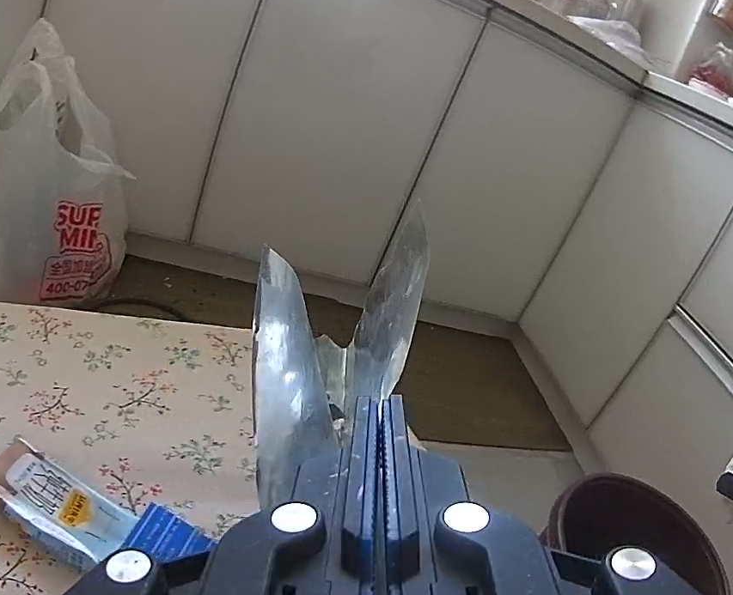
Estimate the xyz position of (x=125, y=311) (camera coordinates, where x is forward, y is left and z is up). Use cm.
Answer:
(92.9, 45.3, -2.8)

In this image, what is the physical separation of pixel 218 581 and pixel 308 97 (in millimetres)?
954

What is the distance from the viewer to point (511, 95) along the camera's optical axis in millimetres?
981

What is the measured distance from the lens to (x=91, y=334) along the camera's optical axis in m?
0.498

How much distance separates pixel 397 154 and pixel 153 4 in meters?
0.550

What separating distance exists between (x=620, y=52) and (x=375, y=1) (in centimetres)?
52.5

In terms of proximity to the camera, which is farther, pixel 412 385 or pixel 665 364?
pixel 412 385

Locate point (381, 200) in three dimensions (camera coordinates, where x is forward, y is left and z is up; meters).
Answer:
(1.068, -0.029, 0.197)

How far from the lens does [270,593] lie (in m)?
0.065

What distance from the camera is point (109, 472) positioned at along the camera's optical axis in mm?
378

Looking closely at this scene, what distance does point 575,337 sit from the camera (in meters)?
1.091

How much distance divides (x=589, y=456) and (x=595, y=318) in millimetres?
288

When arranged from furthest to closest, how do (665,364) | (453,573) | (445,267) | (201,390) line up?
(445,267) > (665,364) > (201,390) > (453,573)

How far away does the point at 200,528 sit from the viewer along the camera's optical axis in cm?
37.2

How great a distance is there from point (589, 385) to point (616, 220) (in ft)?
1.168

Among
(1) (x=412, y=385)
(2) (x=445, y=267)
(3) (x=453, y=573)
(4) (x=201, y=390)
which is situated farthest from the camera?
(2) (x=445, y=267)

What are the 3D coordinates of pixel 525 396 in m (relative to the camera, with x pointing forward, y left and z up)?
(1.190, -0.370, -0.233)

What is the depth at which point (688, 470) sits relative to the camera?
28.68 inches

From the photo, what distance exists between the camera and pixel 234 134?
0.938m

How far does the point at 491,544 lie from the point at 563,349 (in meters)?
1.132

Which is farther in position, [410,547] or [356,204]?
[356,204]

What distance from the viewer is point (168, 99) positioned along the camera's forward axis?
34.40 inches
